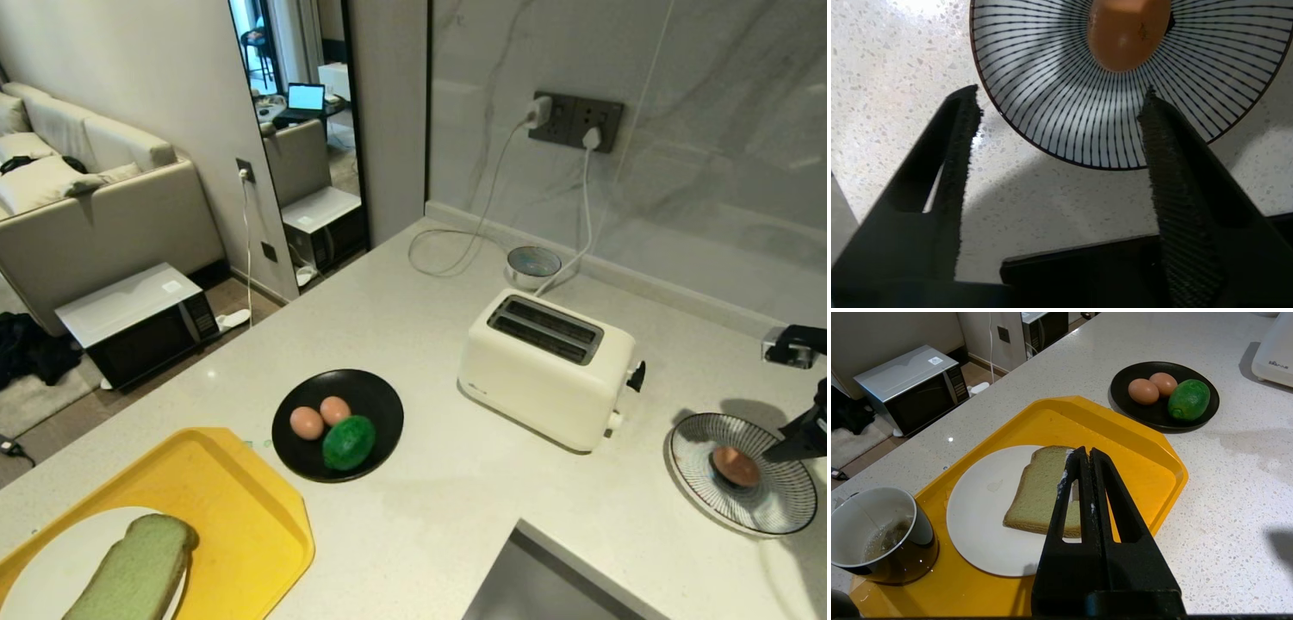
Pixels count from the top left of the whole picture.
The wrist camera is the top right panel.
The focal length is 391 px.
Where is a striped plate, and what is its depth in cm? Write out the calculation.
Position in the image: (1027, 25)
Edges: (971, 37), (1291, 37)
Span in pixels = 1291 - 971 = 320 px
Actual span ≈ 18.7 cm
Distance = focal length * actual span / span in pixels = 391 * 18.7 / 320 = 22.8 cm
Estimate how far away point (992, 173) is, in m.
0.308
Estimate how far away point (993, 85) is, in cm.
24.8
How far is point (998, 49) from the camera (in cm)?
24.5
